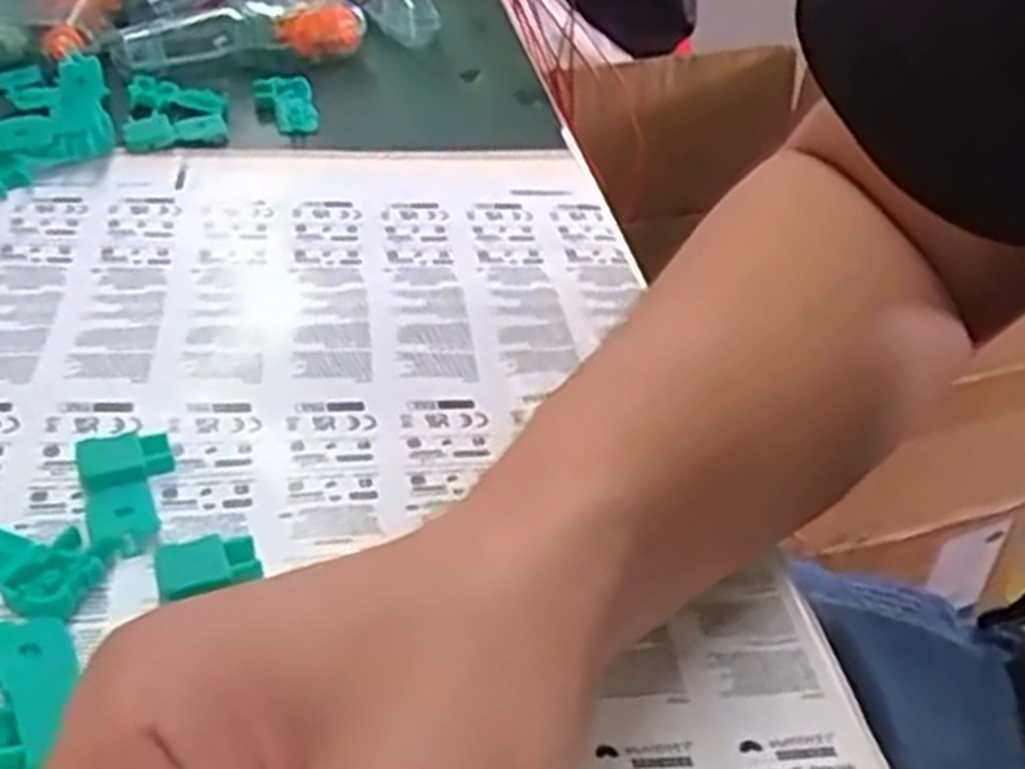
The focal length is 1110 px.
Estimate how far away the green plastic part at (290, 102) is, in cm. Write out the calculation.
Edge pixels: (256, 107), (316, 107)
Real size ≈ 2.8 cm
Size in pixels = 316 - 256 = 60 px
Depth = focal length · real size / size in pixels = 1110 · 2.8 / 60 = 51.8 cm
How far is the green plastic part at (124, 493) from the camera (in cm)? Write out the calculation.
Edge pixels: (127, 432), (126, 556)
Real size ≈ 3.4 cm
Size in pixels = √((127 - 126)² + (556 - 432)²) = 124 px
Depth = focal length · real size / size in pixels = 1110 · 3.4 / 124 = 30.4 cm
